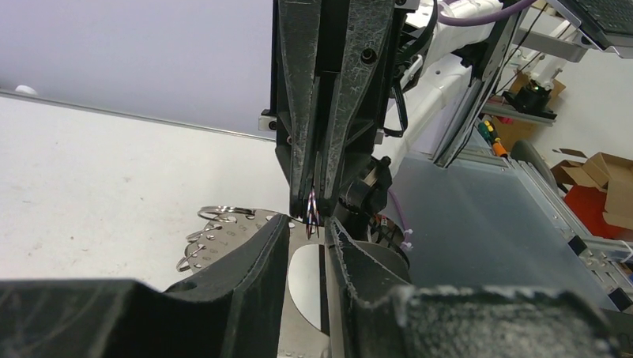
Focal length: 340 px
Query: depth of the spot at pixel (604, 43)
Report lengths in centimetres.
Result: ~46.4 cm
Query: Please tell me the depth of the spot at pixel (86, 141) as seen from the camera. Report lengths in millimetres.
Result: ~609 mm
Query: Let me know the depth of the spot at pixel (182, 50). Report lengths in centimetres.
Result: ~67.9 cm
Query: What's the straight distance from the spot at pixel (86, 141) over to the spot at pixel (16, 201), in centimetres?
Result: ~16.6 cm
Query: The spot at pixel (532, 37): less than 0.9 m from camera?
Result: yes
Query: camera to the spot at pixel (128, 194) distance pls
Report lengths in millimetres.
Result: ~529 mm
